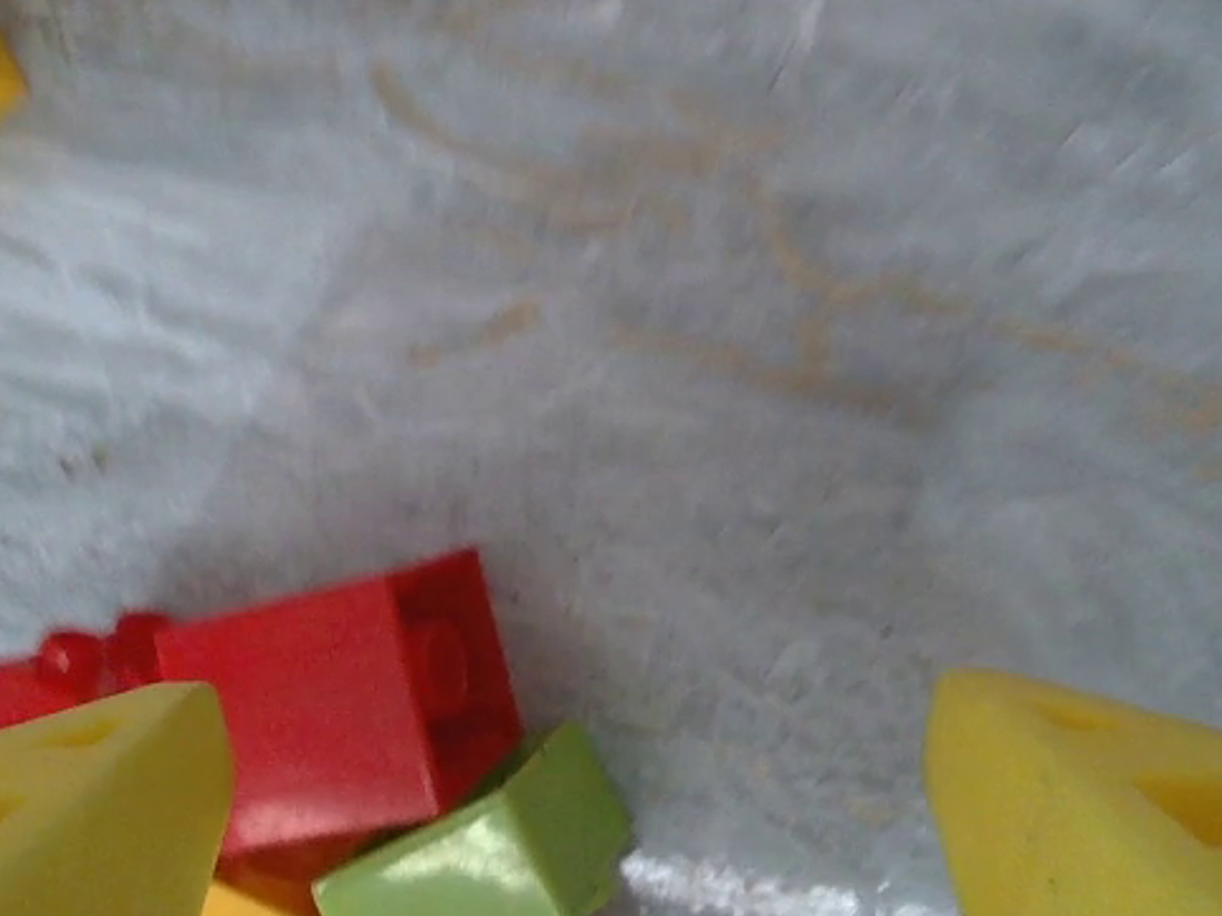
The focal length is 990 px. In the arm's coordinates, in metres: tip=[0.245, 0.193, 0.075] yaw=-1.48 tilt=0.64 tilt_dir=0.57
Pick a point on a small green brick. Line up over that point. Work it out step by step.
Small green brick: pixel (471, 866)
Going straight down, the gripper lands at: (699, 626)
Gap right in the image ≈ -0.023 m
Gap up in the image ≈ -0.026 m
Image right, in the arm's axes = (cos(yaw), sin(yaw)) = (cos(-1.48), sin(-1.48)) = (0.091, -0.996)
Image up, in the arm's axes = (-sin(yaw), cos(yaw)) = (0.996, 0.091)
Move = gap right × image right + gap up × image up = -0.023 × (0.091, -0.996) + (-0.026) × (0.996, 0.091) = (-0.028, 0.021) m
Goal = tip + move = (0.245, 0.193) + (-0.028, 0.021) = (0.217, 0.214) m
Distance to move = √((-0.028)² + 0.021²) = 0.035 m
Lined up before the move (within 0.02 m)? 0.035 ≥ 0.02, so no
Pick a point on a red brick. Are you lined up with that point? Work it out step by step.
Red brick: pixel (345, 694)
Going straight down, the gripper lands at: (699, 626)
Gap right in the image ≈ -0.041 m
Gap up in the image ≈ -0.005 m
Image right, in the arm's axes = (cos(yaw), sin(yaw)) = (cos(-1.48), sin(-1.48)) = (0.091, -0.996)
Image up, in the arm's axes = (-sin(yaw), cos(yaw)) = (0.996, 0.091)
Move = gap right × image right + gap up × image up = -0.041 × (0.091, -0.996) + (-0.005) × (0.996, 0.091) = (-0.009, 0.040) m
Goal = tip + move = (0.245, 0.193) + (-0.009, 0.040) = (0.236, 0.233) m
Distance to move = √((-0.009)² + 0.040²) = 0.041 m
Lined up (within 0.02 m)? 0.041 ≥ 0.02, so no
